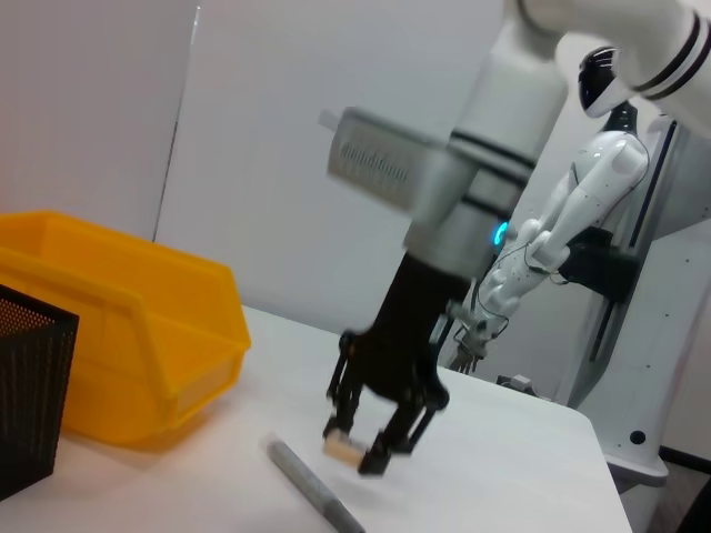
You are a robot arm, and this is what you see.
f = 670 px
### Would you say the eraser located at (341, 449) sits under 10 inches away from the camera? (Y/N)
N

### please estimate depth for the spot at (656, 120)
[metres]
2.058

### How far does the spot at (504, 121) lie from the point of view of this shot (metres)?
0.418

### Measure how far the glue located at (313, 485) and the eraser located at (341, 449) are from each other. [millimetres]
35

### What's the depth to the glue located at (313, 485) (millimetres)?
478

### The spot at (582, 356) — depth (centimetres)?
213.5

